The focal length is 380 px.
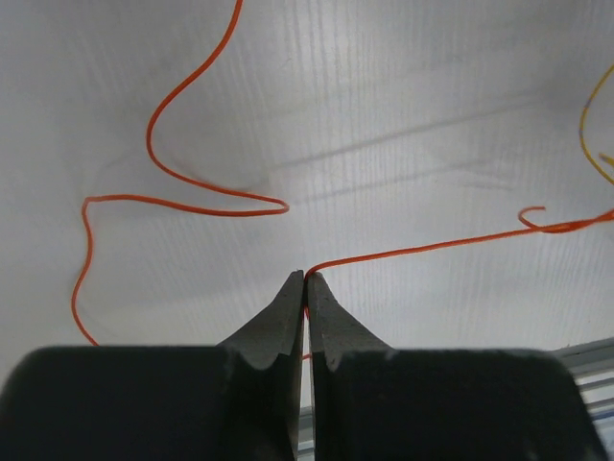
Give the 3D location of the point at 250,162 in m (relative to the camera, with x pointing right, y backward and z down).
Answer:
(-0.021, -0.171, -0.035)

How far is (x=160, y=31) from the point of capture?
0.458 feet

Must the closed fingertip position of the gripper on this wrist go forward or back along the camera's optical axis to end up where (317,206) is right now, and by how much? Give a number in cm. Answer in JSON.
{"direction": "forward", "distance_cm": 3.7}

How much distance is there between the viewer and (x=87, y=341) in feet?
0.71

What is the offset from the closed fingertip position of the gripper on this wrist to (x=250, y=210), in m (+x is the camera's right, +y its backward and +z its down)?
(-0.021, -0.034, -0.031)

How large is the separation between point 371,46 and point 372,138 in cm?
3.8

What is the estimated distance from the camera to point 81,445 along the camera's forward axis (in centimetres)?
2.8

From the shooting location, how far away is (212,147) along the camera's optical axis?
0.541 feet

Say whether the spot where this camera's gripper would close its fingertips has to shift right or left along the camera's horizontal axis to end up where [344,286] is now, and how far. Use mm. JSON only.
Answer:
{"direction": "right", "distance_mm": 29}

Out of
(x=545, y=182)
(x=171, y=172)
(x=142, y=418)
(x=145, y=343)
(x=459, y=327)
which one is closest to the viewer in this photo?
(x=142, y=418)

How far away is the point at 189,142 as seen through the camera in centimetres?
16.3

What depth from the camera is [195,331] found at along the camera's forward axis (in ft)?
0.73

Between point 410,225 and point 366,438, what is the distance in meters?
0.18

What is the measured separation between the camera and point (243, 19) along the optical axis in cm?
14.1

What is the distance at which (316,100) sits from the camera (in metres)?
0.16

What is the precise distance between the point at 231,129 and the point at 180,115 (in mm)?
21

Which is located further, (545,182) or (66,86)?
(545,182)

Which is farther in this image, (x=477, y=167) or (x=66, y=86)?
(x=477, y=167)

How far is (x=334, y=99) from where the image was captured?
0.524 ft

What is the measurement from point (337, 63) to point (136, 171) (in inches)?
3.87

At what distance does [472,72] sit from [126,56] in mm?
143

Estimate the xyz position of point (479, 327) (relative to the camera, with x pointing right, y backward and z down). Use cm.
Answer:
(12.3, -24.8, 5.9)

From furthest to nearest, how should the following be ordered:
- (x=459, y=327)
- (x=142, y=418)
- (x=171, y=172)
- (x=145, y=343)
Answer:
1. (x=459, y=327)
2. (x=145, y=343)
3. (x=171, y=172)
4. (x=142, y=418)

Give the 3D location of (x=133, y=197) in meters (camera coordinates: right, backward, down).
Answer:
(-0.075, -0.173, -0.019)

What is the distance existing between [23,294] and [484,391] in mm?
228

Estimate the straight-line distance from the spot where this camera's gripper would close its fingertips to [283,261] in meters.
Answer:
0.05

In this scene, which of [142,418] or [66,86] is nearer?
[142,418]
